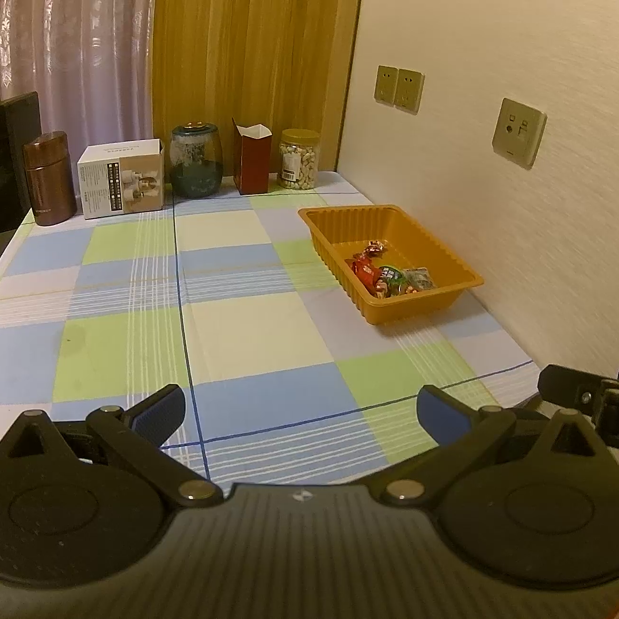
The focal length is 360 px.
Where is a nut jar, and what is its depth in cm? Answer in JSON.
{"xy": [299, 147], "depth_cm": 78.4}
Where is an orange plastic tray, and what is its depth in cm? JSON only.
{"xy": [341, 231], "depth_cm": 64.9}
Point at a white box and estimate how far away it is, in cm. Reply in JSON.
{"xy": [119, 177], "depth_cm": 63.9}
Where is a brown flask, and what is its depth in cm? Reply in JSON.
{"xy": [47, 155], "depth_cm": 56.0}
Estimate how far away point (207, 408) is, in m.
0.366
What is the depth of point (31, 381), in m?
0.346
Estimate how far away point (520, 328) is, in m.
0.482
